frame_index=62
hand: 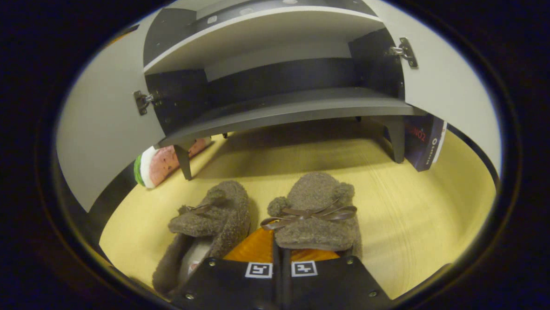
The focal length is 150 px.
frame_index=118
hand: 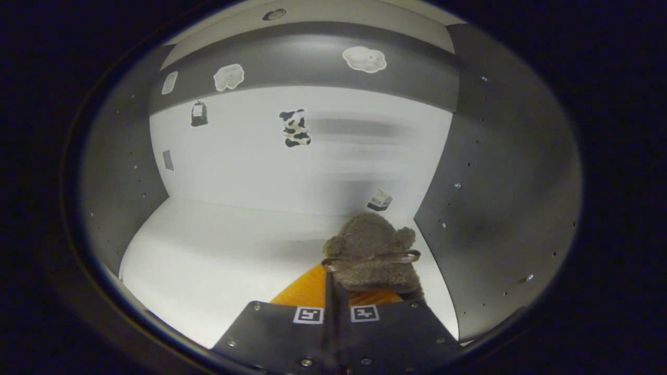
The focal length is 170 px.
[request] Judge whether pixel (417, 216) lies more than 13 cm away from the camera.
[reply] yes
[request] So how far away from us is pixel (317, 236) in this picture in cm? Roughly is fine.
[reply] about 23 cm
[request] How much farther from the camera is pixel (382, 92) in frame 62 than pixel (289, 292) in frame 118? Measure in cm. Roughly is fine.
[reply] 15 cm
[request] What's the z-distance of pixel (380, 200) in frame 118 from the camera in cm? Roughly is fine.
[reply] about 24 cm
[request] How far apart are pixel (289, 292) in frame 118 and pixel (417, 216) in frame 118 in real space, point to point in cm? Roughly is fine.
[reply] about 23 cm
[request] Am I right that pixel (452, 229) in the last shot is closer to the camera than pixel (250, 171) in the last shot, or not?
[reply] yes
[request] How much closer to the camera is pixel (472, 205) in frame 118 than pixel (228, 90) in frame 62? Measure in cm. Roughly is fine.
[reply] 30 cm
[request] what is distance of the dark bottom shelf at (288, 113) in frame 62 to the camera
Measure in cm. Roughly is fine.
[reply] about 19 cm
